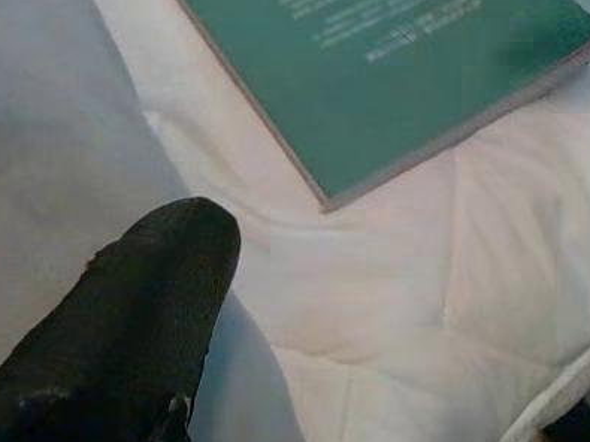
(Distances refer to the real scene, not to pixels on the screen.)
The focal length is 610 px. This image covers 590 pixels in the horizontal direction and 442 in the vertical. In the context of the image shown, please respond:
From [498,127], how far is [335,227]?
0.087 meters

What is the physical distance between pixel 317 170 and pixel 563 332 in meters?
0.126

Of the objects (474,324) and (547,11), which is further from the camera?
(547,11)

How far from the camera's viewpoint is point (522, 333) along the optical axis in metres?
0.245

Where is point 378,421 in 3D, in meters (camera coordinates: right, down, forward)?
(0.030, 0.072, 0.222)

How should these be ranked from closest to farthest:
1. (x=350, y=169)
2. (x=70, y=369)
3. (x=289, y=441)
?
(x=70, y=369)
(x=289, y=441)
(x=350, y=169)

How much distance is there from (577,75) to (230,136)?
162 millimetres

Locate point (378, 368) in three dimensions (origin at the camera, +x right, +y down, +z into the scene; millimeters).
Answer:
(31, 54, 226)

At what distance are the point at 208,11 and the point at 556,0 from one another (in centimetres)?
16.6

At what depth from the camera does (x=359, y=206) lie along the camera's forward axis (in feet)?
0.803

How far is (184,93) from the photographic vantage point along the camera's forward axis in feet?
0.887

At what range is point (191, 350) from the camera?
8.4 cm

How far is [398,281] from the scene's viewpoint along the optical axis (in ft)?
0.777

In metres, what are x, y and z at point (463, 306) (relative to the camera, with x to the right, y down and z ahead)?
(0.067, 0.034, 0.238)

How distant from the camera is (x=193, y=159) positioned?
10.07 inches

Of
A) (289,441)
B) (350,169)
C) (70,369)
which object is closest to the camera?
(70,369)

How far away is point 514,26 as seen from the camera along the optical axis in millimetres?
272

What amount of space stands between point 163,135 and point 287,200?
0.198ft

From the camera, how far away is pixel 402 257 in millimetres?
240

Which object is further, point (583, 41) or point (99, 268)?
point (583, 41)

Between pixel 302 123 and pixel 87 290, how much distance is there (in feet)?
0.626

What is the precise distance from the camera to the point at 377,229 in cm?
24.3

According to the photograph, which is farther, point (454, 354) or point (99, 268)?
point (454, 354)
